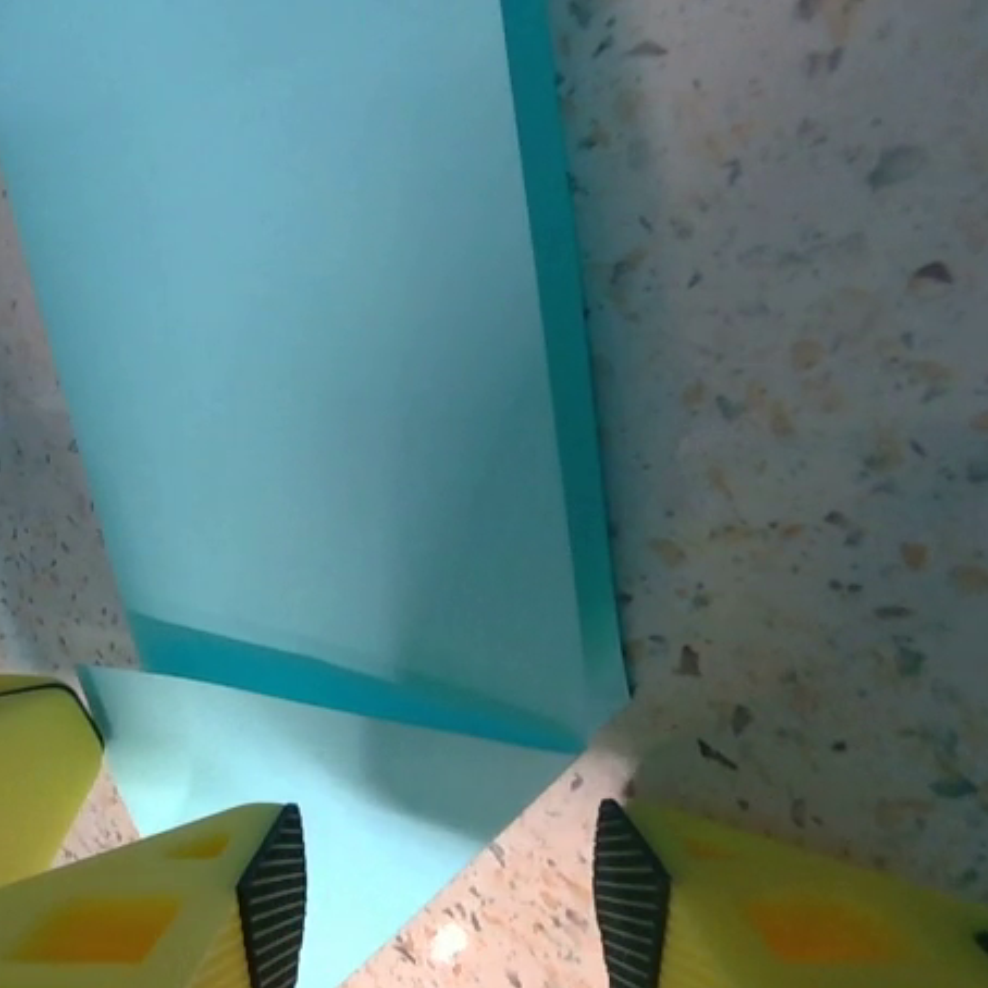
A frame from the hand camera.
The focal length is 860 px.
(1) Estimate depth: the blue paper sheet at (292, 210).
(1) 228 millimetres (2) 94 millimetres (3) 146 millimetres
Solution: 2
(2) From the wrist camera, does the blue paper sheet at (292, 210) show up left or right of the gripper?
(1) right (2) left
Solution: 2
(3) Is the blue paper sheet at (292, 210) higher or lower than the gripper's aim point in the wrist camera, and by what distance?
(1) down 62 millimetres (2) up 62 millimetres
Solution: 2
